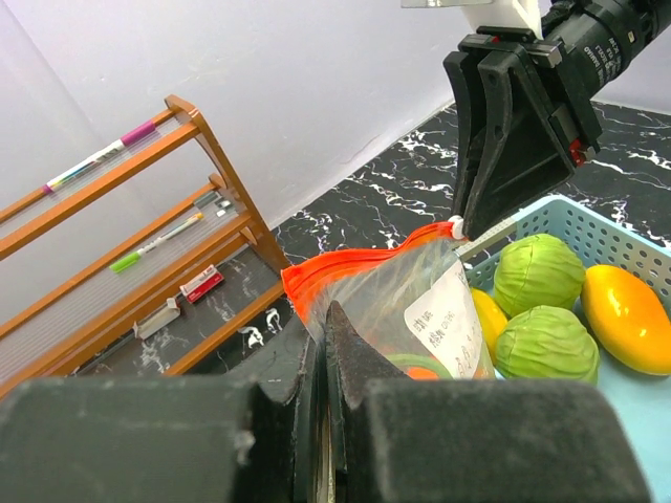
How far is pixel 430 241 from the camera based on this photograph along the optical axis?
265 millimetres

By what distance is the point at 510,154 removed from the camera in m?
0.265

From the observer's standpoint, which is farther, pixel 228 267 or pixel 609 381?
pixel 228 267

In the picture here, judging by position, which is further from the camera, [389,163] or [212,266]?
[389,163]

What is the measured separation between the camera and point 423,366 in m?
0.192

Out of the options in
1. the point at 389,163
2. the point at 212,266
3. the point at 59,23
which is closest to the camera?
the point at 59,23

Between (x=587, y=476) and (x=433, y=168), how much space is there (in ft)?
2.446

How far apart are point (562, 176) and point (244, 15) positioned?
1.772 ft

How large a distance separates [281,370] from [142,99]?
621 mm

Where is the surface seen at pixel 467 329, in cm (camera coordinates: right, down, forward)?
(8.2, 4.4, 24.2)

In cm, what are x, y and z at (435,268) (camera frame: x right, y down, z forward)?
(6.6, 0.9, 25.1)

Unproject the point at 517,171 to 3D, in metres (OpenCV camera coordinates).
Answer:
(0.126, -0.055, 0.273)

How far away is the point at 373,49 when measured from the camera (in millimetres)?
750

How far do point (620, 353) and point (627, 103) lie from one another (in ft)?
1.675

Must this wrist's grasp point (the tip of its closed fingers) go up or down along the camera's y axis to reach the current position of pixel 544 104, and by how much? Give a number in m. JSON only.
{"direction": "up", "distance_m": 0.106}

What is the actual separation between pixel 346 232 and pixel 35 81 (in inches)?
18.78

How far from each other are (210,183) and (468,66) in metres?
0.456

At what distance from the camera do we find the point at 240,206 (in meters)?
0.540

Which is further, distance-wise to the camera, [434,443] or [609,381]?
[609,381]

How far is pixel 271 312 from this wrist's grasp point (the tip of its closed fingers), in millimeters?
486

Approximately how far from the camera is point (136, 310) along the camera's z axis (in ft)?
2.210

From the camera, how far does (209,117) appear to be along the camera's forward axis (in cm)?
65.0

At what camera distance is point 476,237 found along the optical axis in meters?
0.297

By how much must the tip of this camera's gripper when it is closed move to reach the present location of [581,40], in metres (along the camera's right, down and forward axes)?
(0.147, -0.142, 0.083)

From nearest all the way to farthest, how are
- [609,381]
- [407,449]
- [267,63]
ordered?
[407,449] → [609,381] → [267,63]

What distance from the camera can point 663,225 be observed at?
503 millimetres

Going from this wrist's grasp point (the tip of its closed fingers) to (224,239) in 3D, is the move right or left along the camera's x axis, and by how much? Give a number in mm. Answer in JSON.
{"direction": "left", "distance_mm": 128}
